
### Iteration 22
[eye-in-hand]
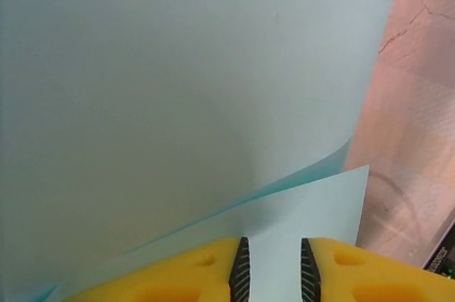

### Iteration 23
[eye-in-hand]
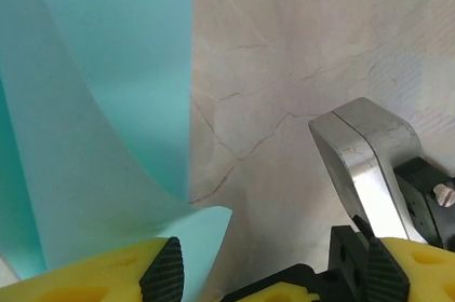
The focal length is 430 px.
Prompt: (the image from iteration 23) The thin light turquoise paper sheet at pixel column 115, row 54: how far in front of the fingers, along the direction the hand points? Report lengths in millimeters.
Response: 36 millimetres from the fingertips.

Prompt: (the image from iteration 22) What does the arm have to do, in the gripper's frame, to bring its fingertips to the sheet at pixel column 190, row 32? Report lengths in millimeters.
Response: It needs 13 millimetres left, 53 millimetres up and 5 millimetres back.

